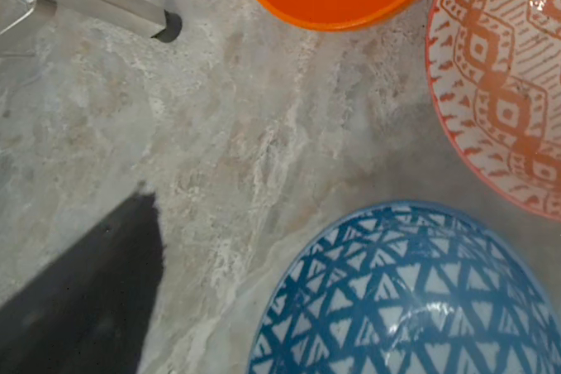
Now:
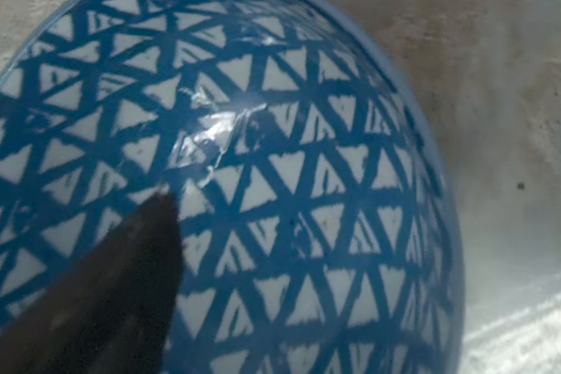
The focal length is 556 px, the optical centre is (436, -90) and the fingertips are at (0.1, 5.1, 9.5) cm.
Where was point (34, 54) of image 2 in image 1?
[312, 252]
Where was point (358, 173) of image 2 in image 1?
[491, 365]
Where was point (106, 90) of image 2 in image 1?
[332, 280]
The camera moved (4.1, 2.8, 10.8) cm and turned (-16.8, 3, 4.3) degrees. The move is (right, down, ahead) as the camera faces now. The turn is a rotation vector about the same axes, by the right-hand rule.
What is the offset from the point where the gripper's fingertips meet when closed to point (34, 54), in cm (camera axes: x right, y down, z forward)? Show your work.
Match in image 1: (312, 252)
Lens distortion: small
Corrected for the turn = (312, 252) rotated by (16.8, -3, -4.3) degrees = (316, 67)
Shift in x = 316 - 34 = 282 px
Pixels from centre = 316 - 436 = -120 px
Depth = (focal length * move right - pixels from centre * move ahead) / shift = (556 * 4.1 - (-120) * 10.8) / 282 = (2279.6 - (-1296)) / 282 = 3575.6 / 282 = 12.7 cm
Right of the camera ≈ -9.2 cm
Down from the camera ≈ 3.1 cm
Offset = (right, down, depth) - fingertips = (-9.2, 3.1, 12.7) - (0.1, 5.1, 9.5) = (-9.3, -2.0, 3.2) cm
Between the fingers? no
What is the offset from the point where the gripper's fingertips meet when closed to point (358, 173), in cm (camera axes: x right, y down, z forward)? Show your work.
Match in image 1: (491, 365)
Lens distortion: small
Corrected for the turn = (491, 365) rotated by (16.8, -3, -4.3) degrees = (478, 136)
Shift in x = 478 - 358 = 120 px
Pixels from centre = 478 - 436 = 42 px
Depth = (focal length * move right - pixels from centre * move ahead) / shift = (556 * 4.1 - 42 * 10.8) / 120 = (2279.6 - 453.6) / 120 = 1826 / 120 = 15.2 cm
Right of the camera ≈ -2.1 cm
Down from the camera ≈ 6.7 cm
Offset = (right, down, depth) - fingertips = (-2.1, 6.7, 15.2) - (0.1, 5.1, 9.5) = (-2.2, 1.6, 5.7) cm
Between the fingers? no
